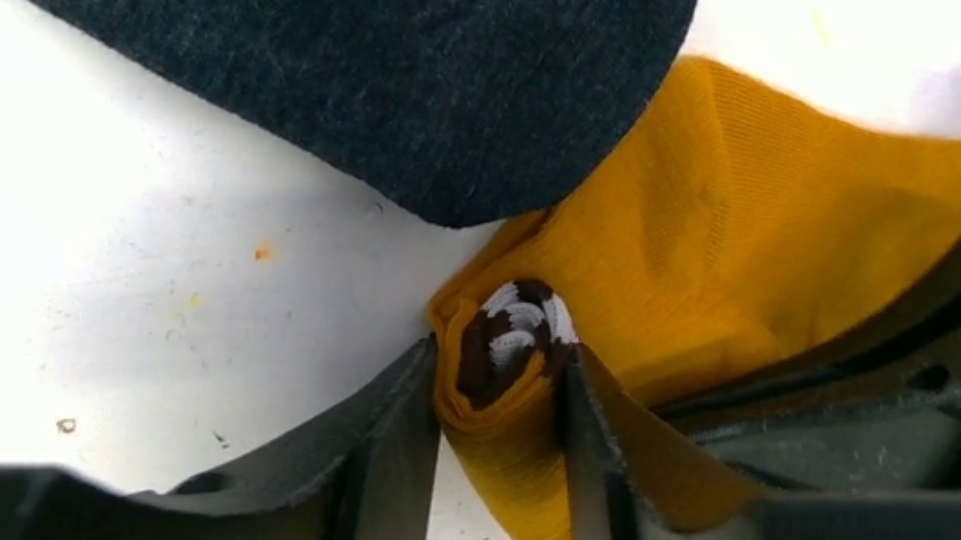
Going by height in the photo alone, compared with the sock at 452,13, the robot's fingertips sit lower.
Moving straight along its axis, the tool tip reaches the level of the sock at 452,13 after 2.8 centimeters.
